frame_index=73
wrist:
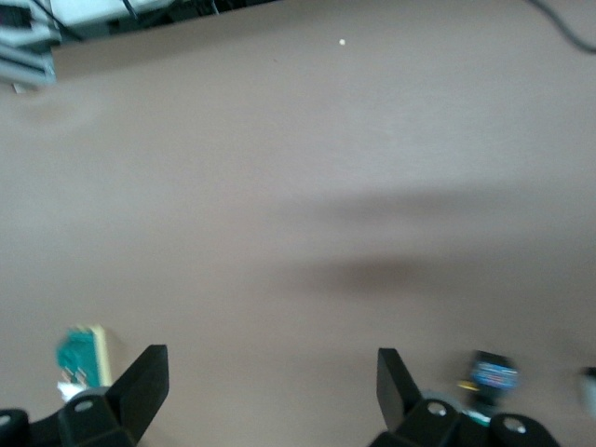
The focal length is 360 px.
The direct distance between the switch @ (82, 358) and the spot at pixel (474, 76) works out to 24.0 in.
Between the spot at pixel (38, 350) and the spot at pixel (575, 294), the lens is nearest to the spot at pixel (575, 294).
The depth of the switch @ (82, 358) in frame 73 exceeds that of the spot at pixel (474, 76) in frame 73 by 5.4 in.
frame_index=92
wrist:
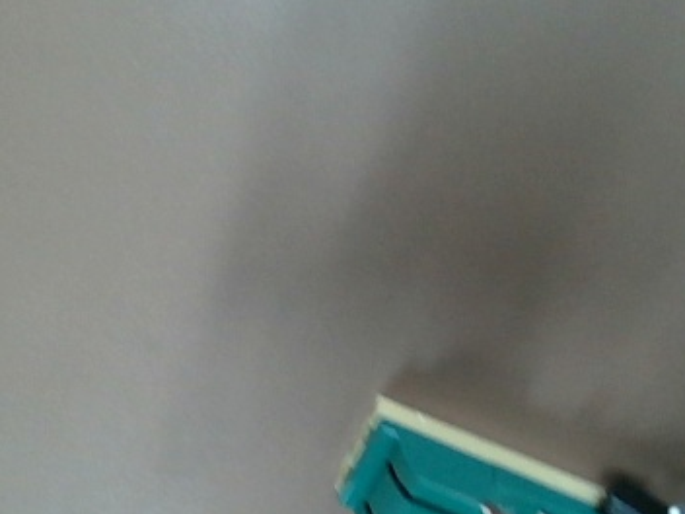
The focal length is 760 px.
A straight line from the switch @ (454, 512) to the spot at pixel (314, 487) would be 3.0 in long.
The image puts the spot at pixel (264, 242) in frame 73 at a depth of 17.7 in.
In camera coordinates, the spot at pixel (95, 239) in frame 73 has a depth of 20.3 in.
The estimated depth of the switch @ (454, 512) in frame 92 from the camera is 11.2 in.
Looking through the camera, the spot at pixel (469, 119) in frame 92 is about 10.9 in away.
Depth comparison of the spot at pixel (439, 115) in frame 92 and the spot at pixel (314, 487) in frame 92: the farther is the spot at pixel (314, 487) in frame 92.
